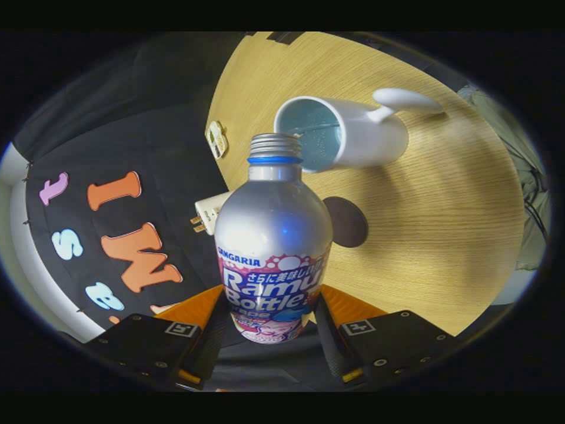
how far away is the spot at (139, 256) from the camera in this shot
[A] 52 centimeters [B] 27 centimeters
A
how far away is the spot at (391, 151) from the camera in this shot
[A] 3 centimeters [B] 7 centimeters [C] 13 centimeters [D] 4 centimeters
C
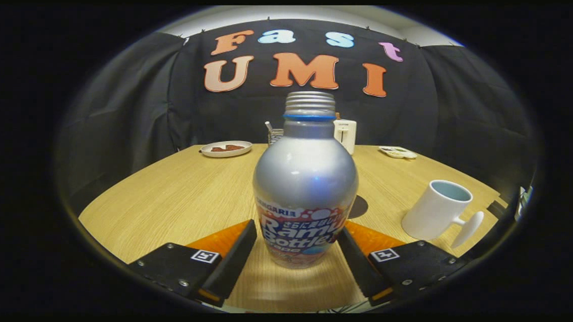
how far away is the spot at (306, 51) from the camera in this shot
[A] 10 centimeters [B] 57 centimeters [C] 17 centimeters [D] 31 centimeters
B
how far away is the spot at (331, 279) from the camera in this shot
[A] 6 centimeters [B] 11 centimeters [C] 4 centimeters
B
